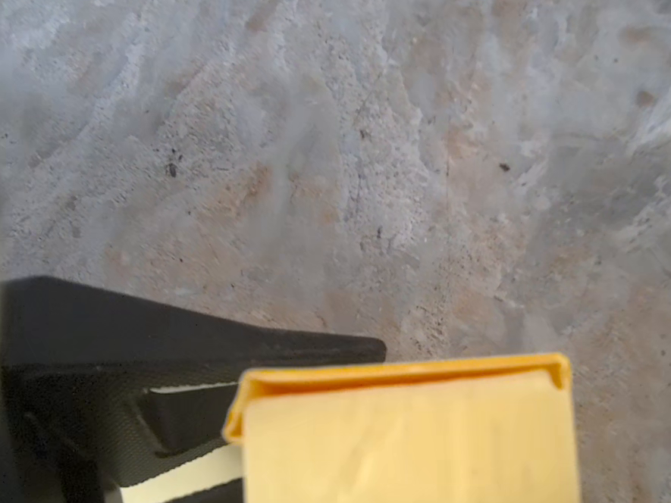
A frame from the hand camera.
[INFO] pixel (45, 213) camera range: 27.8 cm
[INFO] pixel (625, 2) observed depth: 15.1 cm
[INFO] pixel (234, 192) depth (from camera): 21.8 cm
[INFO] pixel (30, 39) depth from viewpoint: 30.5 cm
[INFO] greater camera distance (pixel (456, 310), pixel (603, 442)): Pixel (456, 310)
